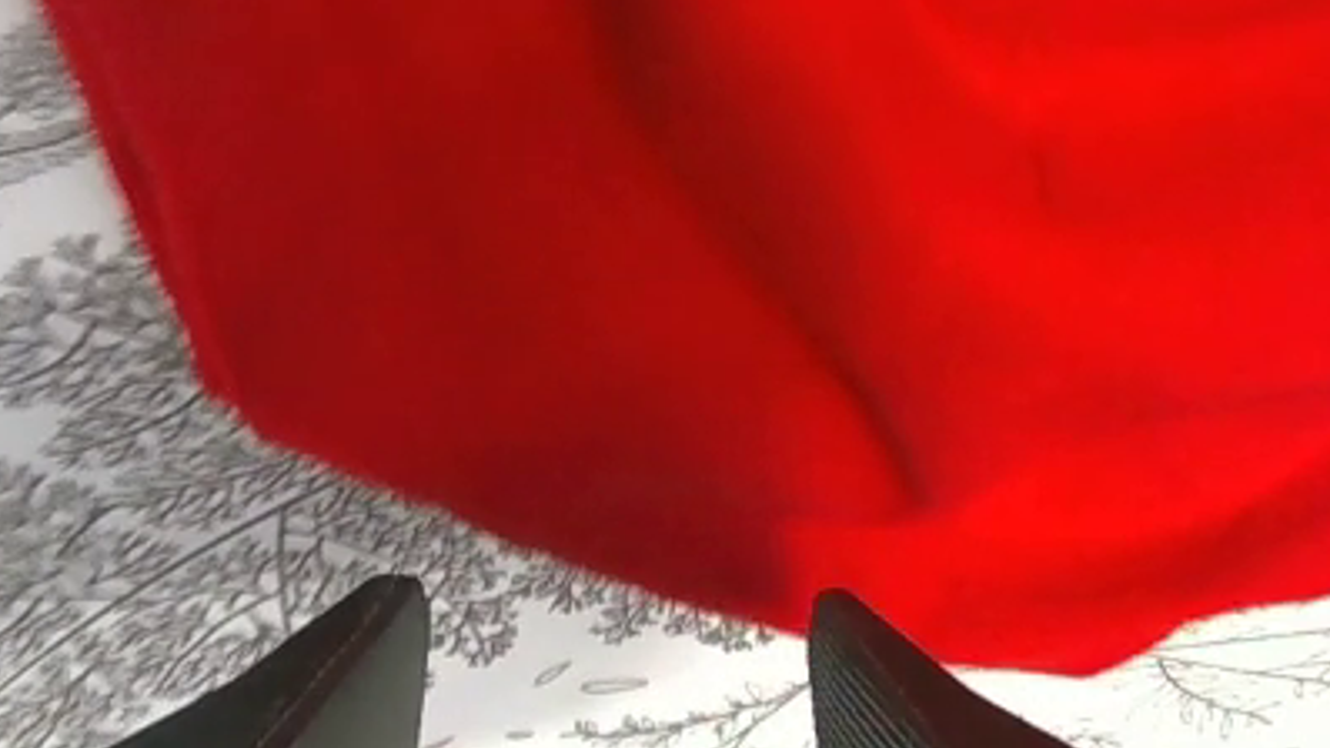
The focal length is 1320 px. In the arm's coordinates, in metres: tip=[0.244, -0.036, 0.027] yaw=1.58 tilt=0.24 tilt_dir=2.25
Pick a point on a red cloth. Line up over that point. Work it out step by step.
Red cloth: at (1040, 141)
Where the gripper would land: (588, 534)
Error right in the image ≈ 0.045 m
Error up in the image ≈ 0.050 m
Image right, in the arm's axes = (cos(yaw), sin(yaw)) = (cos(1.58), sin(1.58)) = (-0.009, 1.000)
Image up, in the arm's axes = (-sin(yaw), cos(yaw)) = (-1.000, -0.009)
Move = error right * image right + error up * image up = 0.045 * (-0.009, 1.000) + 0.050 * (-1.000, -0.009) = (-0.050, 0.045) m
Goal = tip + move = (0.244, -0.036) + (-0.050, 0.045) = (0.194, 0.009) m
Distance to move = sqrt((-0.050)^2 + 0.045^2) = 0.067 m
Lined up before the move (within 0.02 m)? 0.067 >= 0.02, so no
